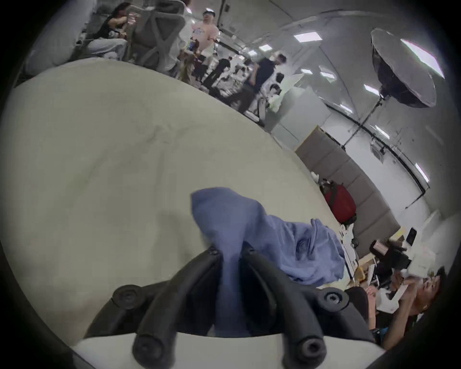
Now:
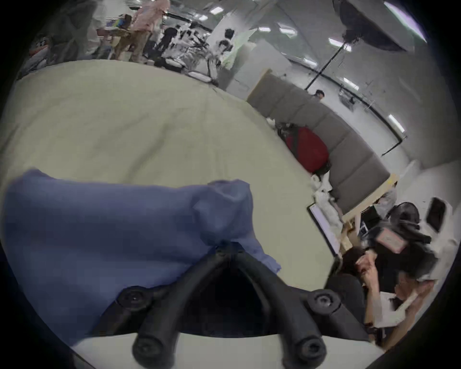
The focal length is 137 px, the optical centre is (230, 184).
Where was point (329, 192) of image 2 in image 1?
[351, 240]
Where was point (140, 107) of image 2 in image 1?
[258, 163]
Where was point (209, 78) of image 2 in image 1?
[258, 119]
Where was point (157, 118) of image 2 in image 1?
[270, 176]
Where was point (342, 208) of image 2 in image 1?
[359, 254]
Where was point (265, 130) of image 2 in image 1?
[312, 185]
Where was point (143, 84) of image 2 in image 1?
[243, 135]
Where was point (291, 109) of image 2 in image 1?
[332, 168]
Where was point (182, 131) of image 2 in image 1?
[283, 188]
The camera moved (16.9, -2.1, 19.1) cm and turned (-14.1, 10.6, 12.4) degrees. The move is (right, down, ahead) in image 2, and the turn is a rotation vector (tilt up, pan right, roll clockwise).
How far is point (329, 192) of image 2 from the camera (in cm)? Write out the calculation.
Match in image 1: (351, 240)
Lens distortion: too large to triangulate
Estimated depth ≈ 58.1 cm
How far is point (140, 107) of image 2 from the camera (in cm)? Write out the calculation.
Match in image 1: (258, 163)
Lens distortion: too large to triangulate
Estimated depth ≈ 21.2 cm
